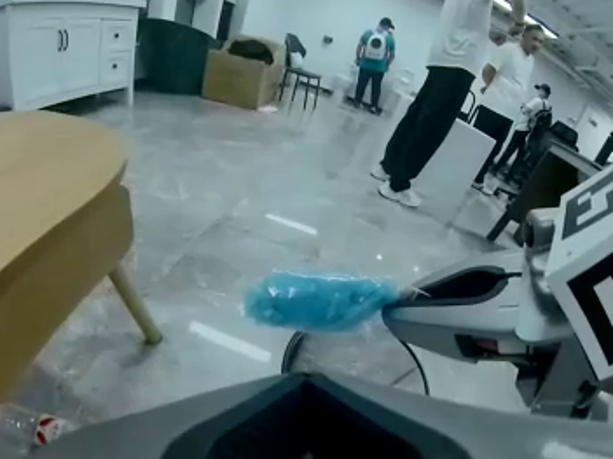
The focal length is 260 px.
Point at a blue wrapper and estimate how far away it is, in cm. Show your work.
Location: (294, 301)
Edges: (247, 299), (383, 306)
Apparent size = √((383 - 247)² + (306 - 299)²) = 136 px
Actual size ≈ 10.1 cm
Distance from the camera = focal length × actual size / apparent size = 260 × 10.1 / 136 = 19.3 cm
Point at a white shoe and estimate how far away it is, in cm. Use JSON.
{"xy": [407, 199], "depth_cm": 154.5}
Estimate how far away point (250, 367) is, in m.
0.579
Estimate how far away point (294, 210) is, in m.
1.156
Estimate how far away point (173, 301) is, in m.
0.650
